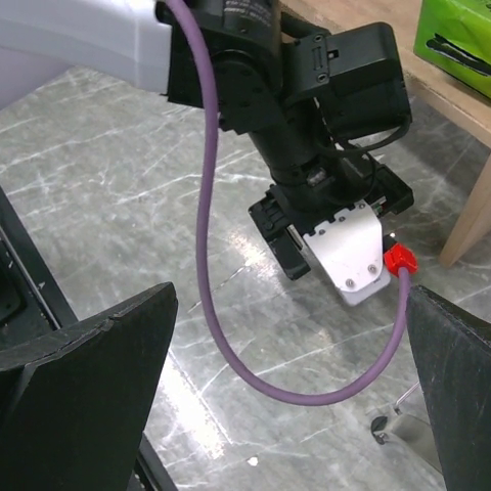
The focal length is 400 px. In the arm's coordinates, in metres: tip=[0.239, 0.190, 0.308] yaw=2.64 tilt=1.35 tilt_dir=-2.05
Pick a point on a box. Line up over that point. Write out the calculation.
Box: at (489, 43)
Spot straight below the gripper: (331, 394)
Offset right in the picture: about 0.119 m
Offset up in the picture: about 0.180 m
Picture right, in the arm's axes = (cos(yaw), sin(yaw)) = (cos(2.64), sin(2.64)) = (-0.877, 0.481)
Picture up, in the arm's axes = (-sin(yaw), cos(yaw)) = (-0.481, -0.877)
Move = offset right * picture right + offset up * picture up = 0.119 * (-0.877, 0.481) + 0.180 * (-0.481, -0.877) = (-0.191, -0.101) m
New position = tip + move = (0.239, 0.190) + (-0.191, -0.101) = (0.048, 0.089) m
Length of the move = sqrt((-0.191)^2 + (-0.101)^2) = 0.216 m
Lined up before moving (within 0.02 m)? 0.216 >= 0.02, so no
